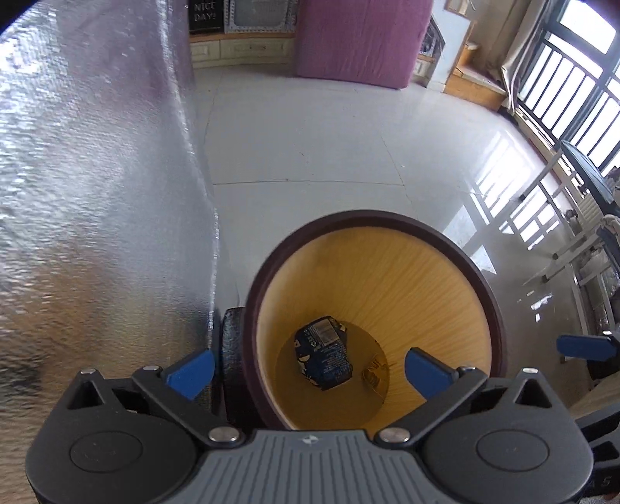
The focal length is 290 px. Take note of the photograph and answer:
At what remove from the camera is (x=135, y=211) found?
17.5cm

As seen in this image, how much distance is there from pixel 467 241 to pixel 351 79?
1.196m

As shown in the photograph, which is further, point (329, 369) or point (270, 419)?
point (329, 369)

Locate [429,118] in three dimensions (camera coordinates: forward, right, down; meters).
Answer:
(1.392, 0.710, -0.955)

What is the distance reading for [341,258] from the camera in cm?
31.4

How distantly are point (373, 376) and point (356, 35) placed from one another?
1671 mm

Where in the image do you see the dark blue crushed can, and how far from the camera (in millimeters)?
[322, 353], 436 millimeters

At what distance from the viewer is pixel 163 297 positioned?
0.745 feet

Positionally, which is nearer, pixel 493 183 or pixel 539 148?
pixel 493 183

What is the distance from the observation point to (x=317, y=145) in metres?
1.108

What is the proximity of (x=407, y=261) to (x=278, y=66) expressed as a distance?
1.820 m

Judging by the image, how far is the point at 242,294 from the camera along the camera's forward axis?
776mm

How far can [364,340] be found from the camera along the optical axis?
0.497m

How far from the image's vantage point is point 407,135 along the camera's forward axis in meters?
1.255

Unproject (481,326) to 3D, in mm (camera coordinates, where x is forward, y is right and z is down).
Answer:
(263, 182, 48)

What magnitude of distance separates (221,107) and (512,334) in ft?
5.235

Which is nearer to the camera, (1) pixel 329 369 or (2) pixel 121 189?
(2) pixel 121 189

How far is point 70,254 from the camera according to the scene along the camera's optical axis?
103mm
